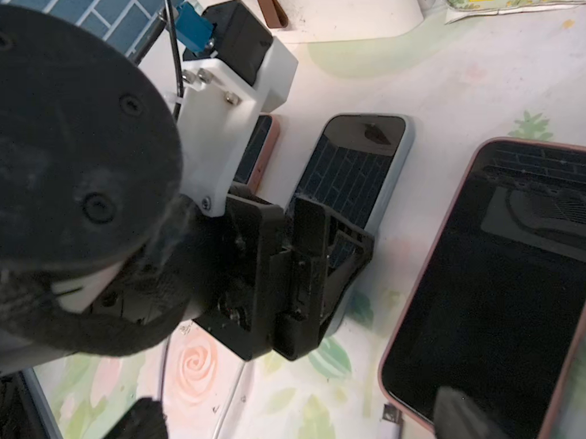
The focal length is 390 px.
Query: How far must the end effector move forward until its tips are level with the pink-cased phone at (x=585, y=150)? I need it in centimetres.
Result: roughly 12.5 centimetres
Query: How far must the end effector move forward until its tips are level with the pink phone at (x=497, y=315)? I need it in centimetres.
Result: roughly 7.9 centimetres
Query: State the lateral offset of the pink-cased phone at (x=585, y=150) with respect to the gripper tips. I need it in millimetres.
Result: right by 150 millimetres
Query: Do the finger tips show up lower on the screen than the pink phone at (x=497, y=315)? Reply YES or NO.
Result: YES
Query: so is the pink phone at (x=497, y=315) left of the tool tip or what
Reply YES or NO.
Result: NO
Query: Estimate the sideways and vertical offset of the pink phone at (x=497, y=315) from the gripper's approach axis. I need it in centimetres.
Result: right by 9.9 centimetres; down by 4.6 centimetres
